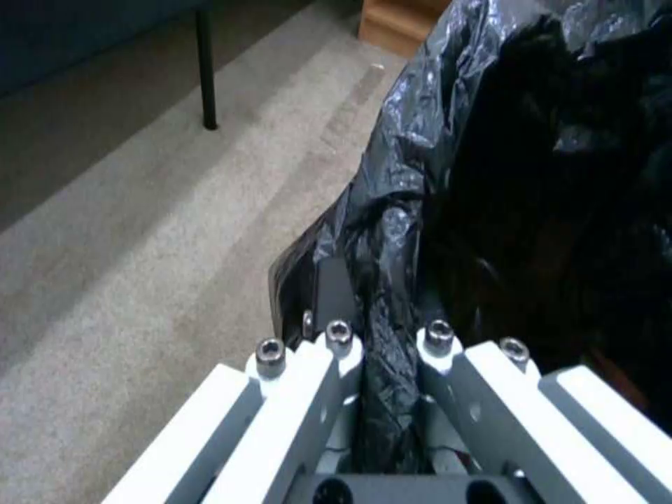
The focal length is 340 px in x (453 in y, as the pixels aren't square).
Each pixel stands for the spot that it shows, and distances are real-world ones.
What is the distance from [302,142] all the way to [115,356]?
0.453 metres

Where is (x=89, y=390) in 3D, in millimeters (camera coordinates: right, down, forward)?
(-275, 116, 379)

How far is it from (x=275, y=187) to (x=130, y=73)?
0.423 metres

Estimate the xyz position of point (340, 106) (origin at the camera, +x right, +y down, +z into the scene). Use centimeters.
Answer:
(1.3, -26.3, 83.0)

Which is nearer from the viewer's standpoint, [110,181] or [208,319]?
[208,319]

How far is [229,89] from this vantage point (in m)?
0.786

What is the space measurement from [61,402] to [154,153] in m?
0.359

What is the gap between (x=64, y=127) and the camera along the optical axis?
2.009ft

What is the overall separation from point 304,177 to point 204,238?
212 millimetres

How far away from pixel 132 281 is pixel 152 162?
8.23 inches

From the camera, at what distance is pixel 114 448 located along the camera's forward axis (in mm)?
353

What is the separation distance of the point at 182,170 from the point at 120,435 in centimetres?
35.8

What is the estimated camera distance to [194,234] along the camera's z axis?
0.530m

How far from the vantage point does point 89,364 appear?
0.394 m

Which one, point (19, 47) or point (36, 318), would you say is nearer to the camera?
point (19, 47)

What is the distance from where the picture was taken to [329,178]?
2.181 feet

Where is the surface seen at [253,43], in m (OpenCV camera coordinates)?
(-0.227, -0.433, 0.944)

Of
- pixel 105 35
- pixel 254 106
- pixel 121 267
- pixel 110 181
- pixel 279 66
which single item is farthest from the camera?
pixel 279 66

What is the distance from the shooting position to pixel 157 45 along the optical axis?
84.2cm

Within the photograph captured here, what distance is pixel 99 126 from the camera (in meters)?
0.633

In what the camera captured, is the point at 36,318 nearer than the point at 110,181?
Yes

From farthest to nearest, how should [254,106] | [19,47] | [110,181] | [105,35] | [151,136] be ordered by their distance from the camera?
1. [254,106]
2. [151,136]
3. [110,181]
4. [105,35]
5. [19,47]

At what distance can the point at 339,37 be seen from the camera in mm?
1070
